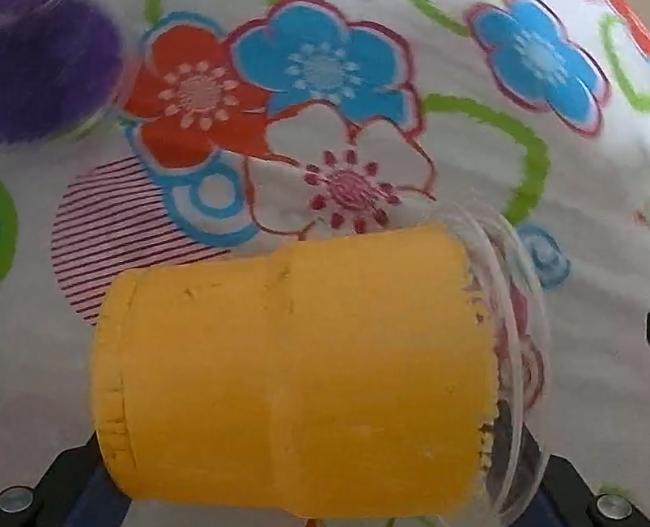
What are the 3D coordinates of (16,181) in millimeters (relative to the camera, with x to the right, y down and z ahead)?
(-111, -30, 152)

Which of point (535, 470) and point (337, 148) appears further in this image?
point (337, 148)

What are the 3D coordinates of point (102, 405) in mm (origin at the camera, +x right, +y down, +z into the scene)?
(-41, 26, 82)

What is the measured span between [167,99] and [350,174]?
0.07 m

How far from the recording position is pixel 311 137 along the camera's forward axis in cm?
17.9

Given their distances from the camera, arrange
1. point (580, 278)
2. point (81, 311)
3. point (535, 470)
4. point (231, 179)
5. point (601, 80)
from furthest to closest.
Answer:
point (601, 80)
point (580, 278)
point (231, 179)
point (81, 311)
point (535, 470)

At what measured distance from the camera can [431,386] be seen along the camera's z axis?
7.8cm

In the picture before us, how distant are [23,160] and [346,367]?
0.15 metres

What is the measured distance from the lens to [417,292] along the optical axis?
0.08m

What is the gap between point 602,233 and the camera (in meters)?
0.20

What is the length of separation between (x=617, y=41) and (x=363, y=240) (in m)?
0.26

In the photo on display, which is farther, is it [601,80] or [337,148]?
[601,80]

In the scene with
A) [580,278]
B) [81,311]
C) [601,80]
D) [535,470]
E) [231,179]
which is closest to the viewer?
[535,470]

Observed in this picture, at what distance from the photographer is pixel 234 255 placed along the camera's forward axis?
0.535ft

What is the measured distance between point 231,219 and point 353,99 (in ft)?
0.23

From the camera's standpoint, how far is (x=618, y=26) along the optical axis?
0.24 meters

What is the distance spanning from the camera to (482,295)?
3.23 inches

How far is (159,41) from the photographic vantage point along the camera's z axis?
0.18m

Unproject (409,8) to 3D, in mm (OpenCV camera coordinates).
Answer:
(40, -118, 206)

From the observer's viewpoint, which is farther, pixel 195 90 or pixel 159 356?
pixel 195 90

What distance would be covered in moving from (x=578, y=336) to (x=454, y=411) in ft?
0.45

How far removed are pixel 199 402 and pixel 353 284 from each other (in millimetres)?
34

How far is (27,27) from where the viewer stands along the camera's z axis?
130mm
